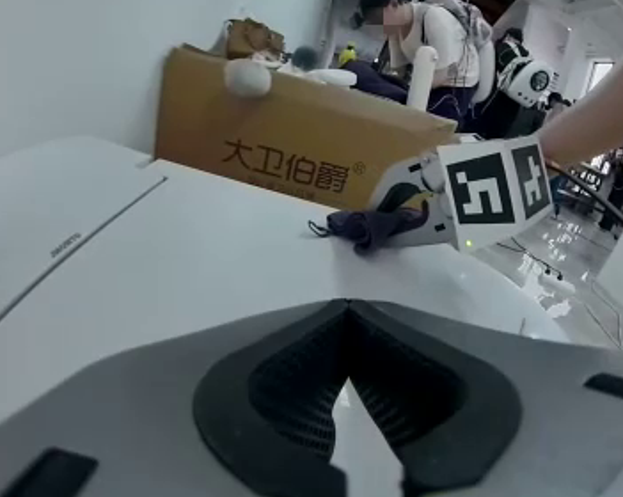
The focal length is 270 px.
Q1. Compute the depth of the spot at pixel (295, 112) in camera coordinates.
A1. Roughly 58.9 cm

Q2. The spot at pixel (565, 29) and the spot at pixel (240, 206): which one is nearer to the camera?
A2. The spot at pixel (240, 206)

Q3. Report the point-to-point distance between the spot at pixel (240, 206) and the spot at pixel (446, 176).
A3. Roughly 23.2 cm

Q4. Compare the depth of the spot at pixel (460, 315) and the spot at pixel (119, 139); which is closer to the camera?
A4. The spot at pixel (460, 315)

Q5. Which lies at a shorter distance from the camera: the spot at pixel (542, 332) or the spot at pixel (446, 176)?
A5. The spot at pixel (446, 176)

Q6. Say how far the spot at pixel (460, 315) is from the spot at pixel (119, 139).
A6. Roughly 74.4 cm

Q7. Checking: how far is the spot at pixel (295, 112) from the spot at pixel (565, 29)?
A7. Roughly 505.5 cm

